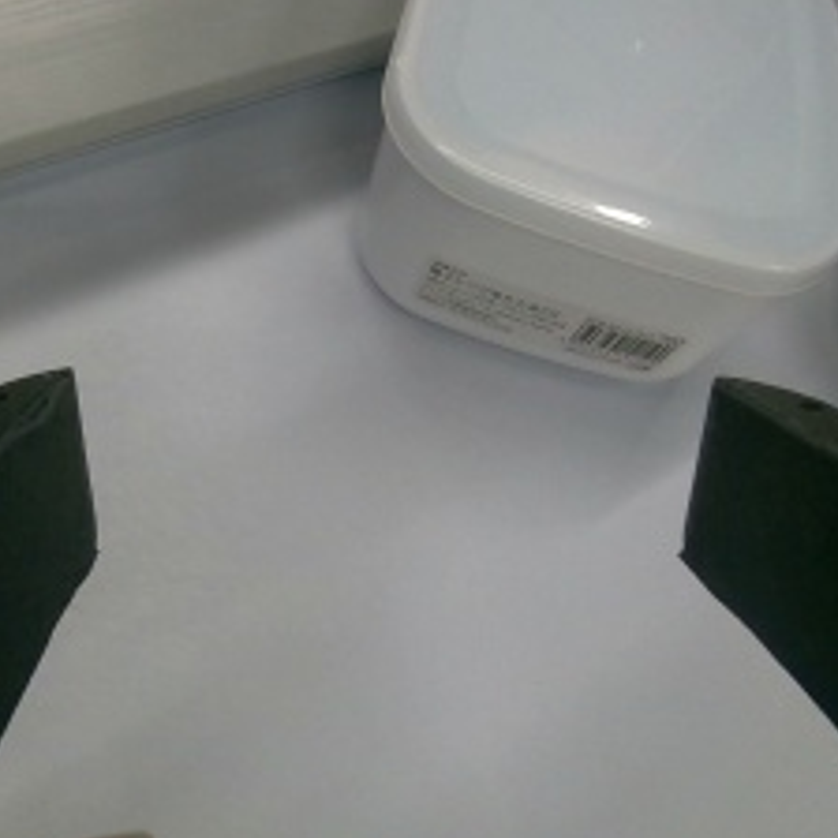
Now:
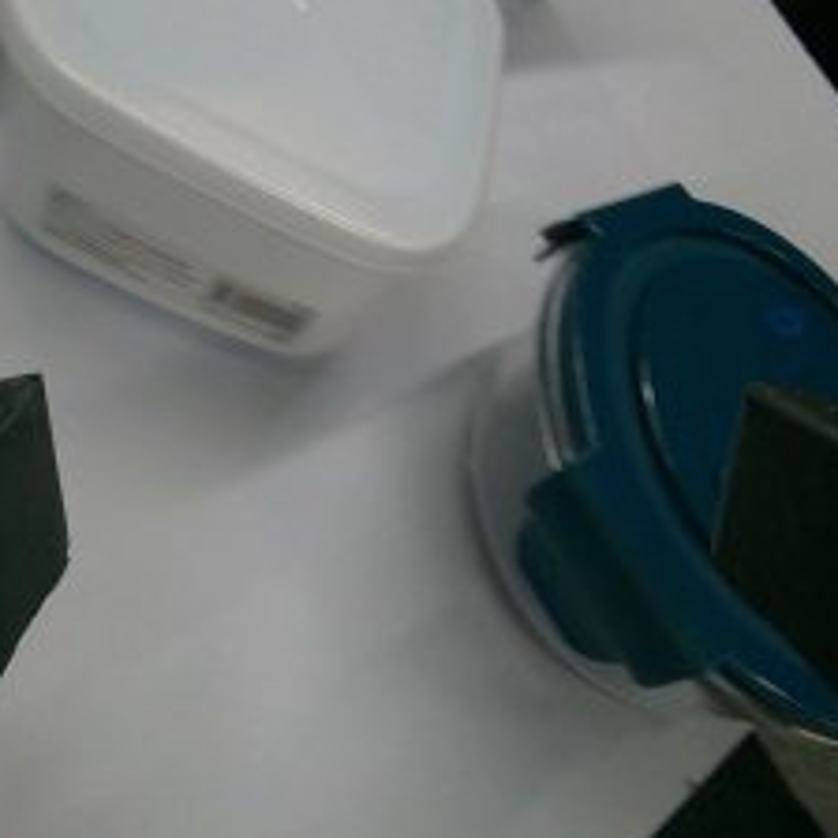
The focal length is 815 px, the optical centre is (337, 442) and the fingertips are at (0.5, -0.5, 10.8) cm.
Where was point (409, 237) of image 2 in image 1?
[782, 259]
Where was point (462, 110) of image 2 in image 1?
[814, 117]
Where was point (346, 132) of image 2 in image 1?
[707, 166]
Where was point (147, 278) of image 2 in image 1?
[514, 329]
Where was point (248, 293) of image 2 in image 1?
[615, 331]
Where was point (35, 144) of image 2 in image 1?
[414, 222]
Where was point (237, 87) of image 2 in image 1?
[600, 142]
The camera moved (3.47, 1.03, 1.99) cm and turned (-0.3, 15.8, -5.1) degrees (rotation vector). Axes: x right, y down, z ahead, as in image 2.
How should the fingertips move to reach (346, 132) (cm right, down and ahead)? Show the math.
Match in image 1: (707, 166)
Lens distortion: small
Corrected for the turn = (707, 166) rotated by (0.3, -15.8, 5.1) degrees = (482, 206)
Parallax in x = 482 − 346 = 136 px
Pixels from centre = 482 − 337 = 145 px
Depth = (focal length × move right − pixels from centre × move ahead) / parallax = (815 × 3.47 − 145 × 1.99) / 136 = (2828.05 − 288.55) / 136 = 2539.5 / 136 = 18.7 cm
Right of the camera = (x − centre x) × depth / focal length = (346 − 337) × 18.7 / 815 = 0.2 cm
Down from the camera = (y − centre y) × depth / focal length = (132 − 442) × 18.7 / 815 = -7.1 cm
Offset = (right, down, depth) − fingertips = (0.2, -7.1, 18.7) − (0.5, -0.5, 10.8) = (-0.3, -6.6, 7.9) cm
Would the fingertips close on that exact spot? no
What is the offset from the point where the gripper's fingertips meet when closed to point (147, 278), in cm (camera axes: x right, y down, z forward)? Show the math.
Match in image 1: (514, 329)
Lens distortion: small
Corrected for the turn = (514, 329) rotated by (0.3, -15.8, 5.1) degrees = (296, 333)
Parallax in x = 296 − 147 = 149 px
Pixels from centre = 296 − 337 = -41 px
Depth = (focal length × move right − pixels from centre × move ahead) / parallax = (815 × 3.47 − (-41) × 1.99) / 149 = (2828.05 − (-81.59)) / 149 = 2909.64 / 149 = 19.5 cm
Right of the camera = (x − centre x) × depth / focal length = (147 − 337) × 19.5 / 815 = -4.5 cm
Down from the camera = (y − centre y) × depth / focal length = (278 − 442) × 19.5 / 815 = -3.9 cm
Offset = (right, down, depth) − fingertips = (-4.5, -3.9, 19.5) − (0.5, -0.5, 10.8) = (-5.0, -3.4, 8.7) cm
Would the fingertips close on that exact spot? no
